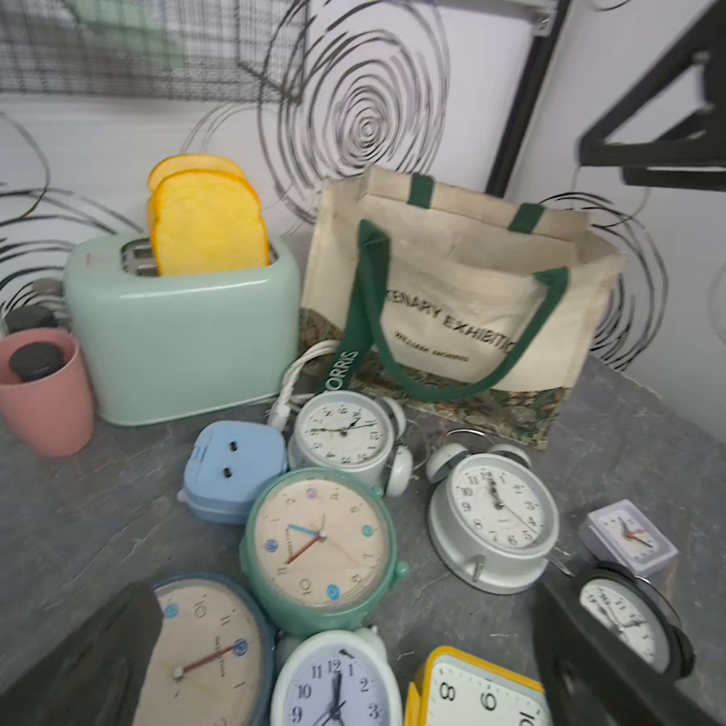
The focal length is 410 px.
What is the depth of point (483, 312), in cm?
36.8
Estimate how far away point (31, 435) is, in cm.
37.9
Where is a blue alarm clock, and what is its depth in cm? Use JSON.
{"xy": [240, 449], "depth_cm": 40.0}
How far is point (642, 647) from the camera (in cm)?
31.4
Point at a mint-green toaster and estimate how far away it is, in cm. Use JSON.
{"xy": [192, 341], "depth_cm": 40.3}
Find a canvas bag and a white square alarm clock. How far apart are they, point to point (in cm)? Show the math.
Canvas bag: pixel (458, 285), depth: about 36.1 cm
White square alarm clock: pixel (619, 535), depth: about 40.0 cm
Offset in the image plane: about 28.1 cm
Depth offset = 40.0 - 36.1 = 3.9 cm
Straight-line distance = sqrt(offset in the image plane^2 + depth offset^2) = sqrt(28.1^2 + 3.9^2) = 28.4 cm
